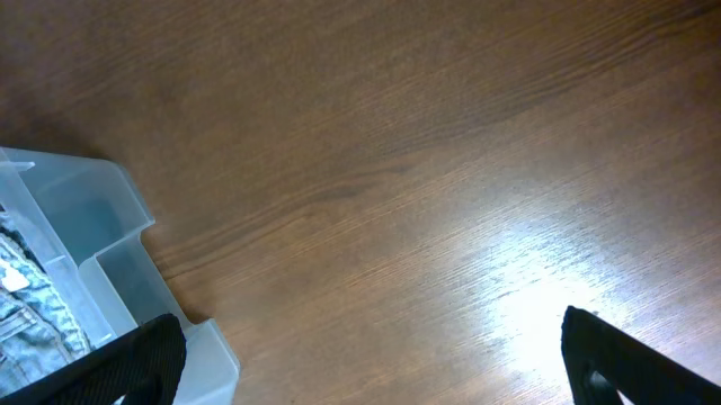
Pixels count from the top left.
- Up or down relative to the camera picture to get the arm pointing at the denim at pixel x=43, y=339?
- From the wrist cam's viewpoint, getting the tool on the denim at pixel x=43, y=339 means going down.
